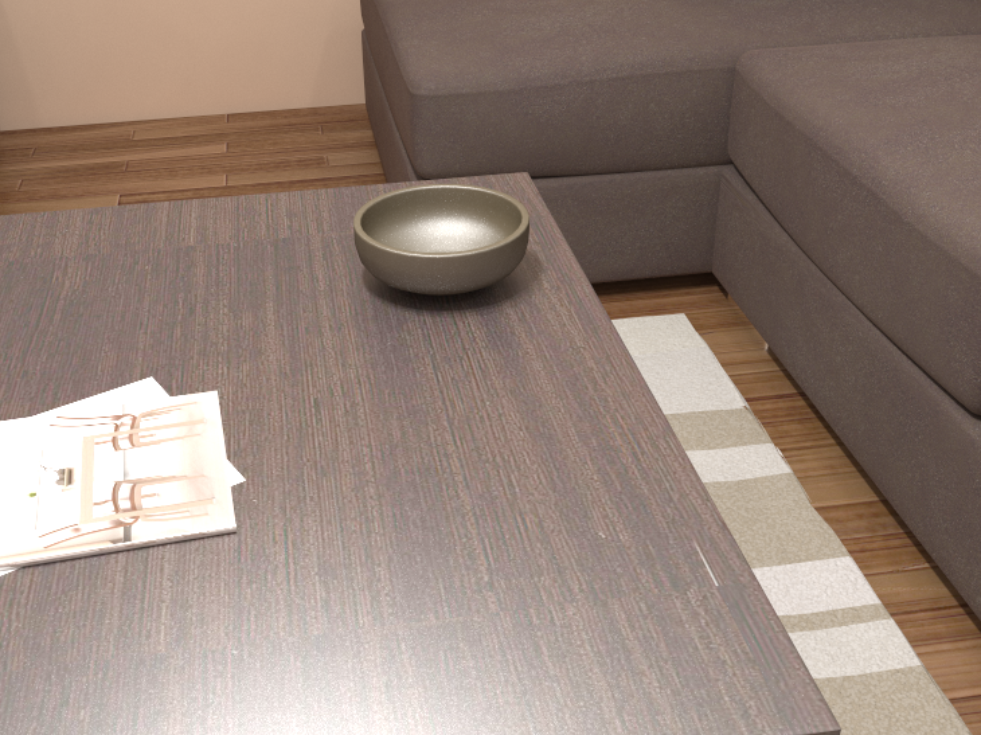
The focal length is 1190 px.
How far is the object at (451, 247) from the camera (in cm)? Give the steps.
Endpoints: (354, 243), (529, 236)
Physical size ≈ 22.1 cm
Size in pixels = √((529 − 354)² + (243 − 236)²) = 175 px
Distance = focal length × physical size / size in pixels = 1190 × 22.1 / 175 = 150.3 cm
